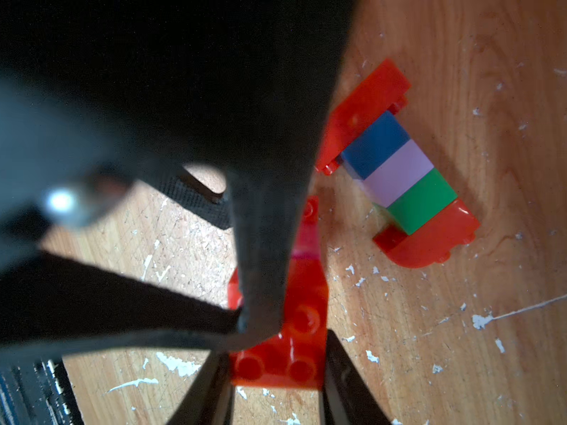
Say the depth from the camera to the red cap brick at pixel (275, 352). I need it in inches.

3.0in

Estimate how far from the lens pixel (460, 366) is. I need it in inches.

6.9in

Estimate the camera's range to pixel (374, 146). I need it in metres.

0.130m

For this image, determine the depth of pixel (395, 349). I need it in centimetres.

17.9cm

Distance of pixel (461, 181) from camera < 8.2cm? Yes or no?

no

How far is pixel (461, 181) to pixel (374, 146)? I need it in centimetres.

7.4cm

